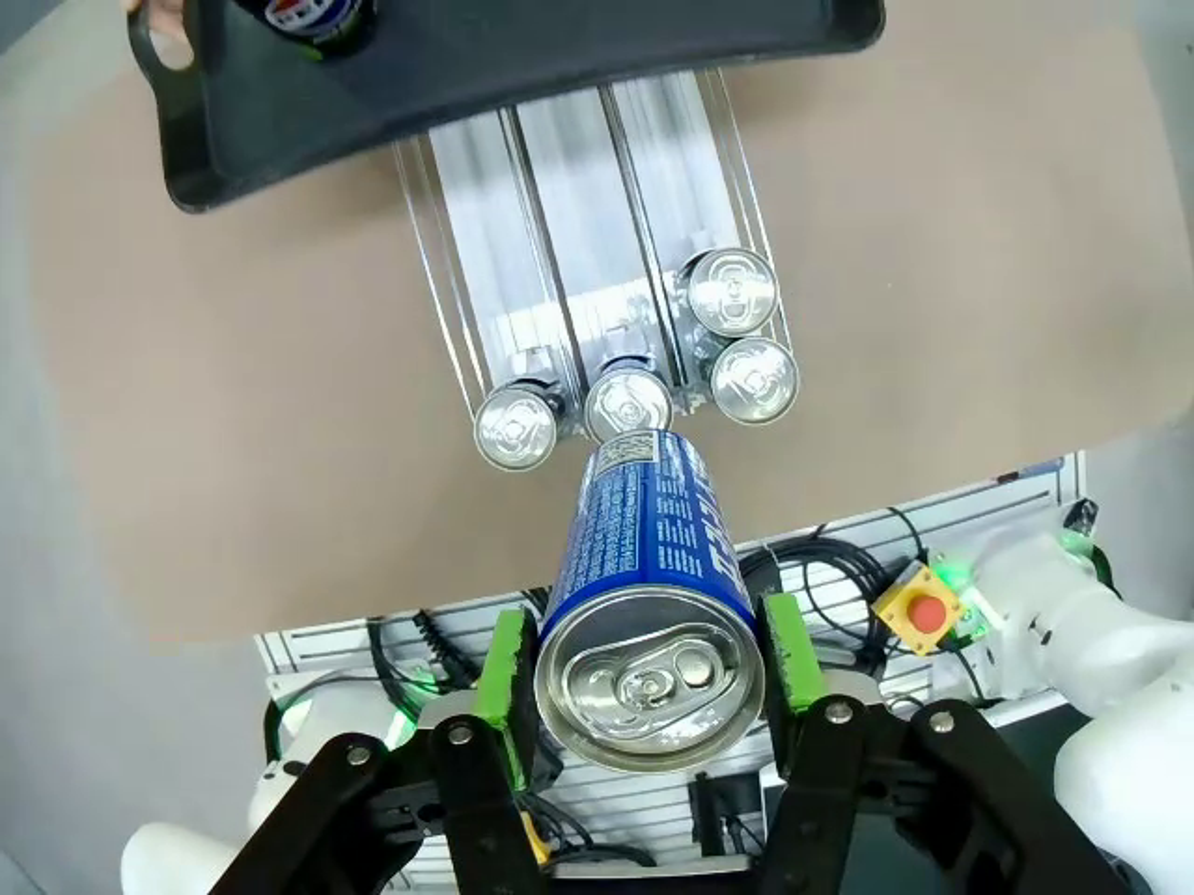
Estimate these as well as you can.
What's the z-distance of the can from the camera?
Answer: 132 mm
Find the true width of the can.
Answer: 42 mm
